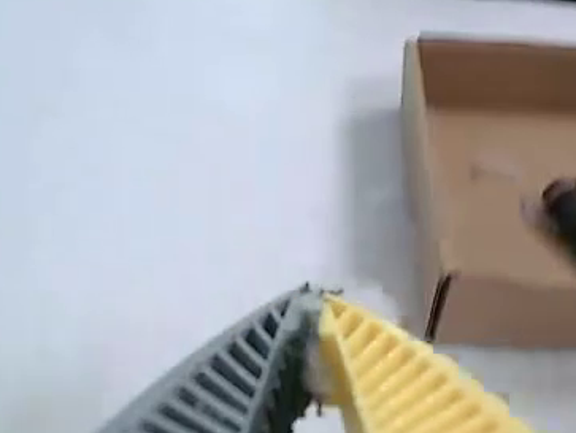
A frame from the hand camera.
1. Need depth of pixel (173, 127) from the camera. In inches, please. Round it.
approx. 15in
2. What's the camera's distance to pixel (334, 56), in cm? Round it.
approx. 43cm
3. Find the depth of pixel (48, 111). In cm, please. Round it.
approx. 39cm
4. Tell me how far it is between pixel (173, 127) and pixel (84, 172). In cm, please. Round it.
approx. 5cm
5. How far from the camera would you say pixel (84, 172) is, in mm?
approx. 354mm
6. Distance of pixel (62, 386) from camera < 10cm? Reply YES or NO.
NO
